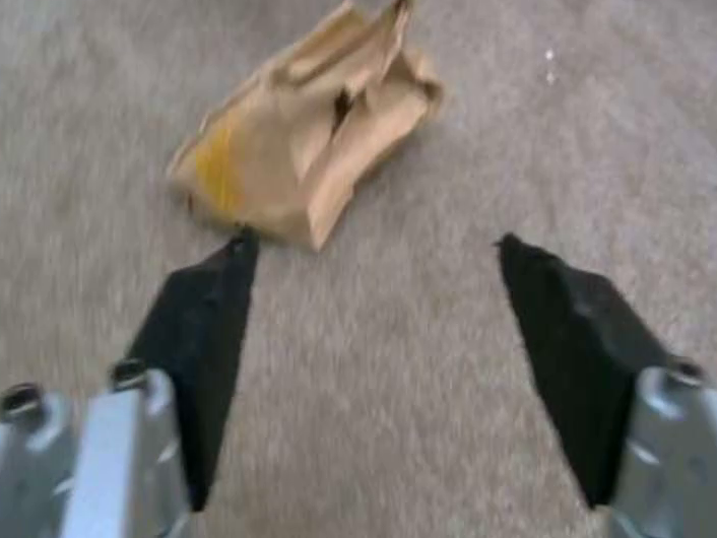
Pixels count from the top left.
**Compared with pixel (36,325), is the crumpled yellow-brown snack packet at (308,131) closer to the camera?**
no

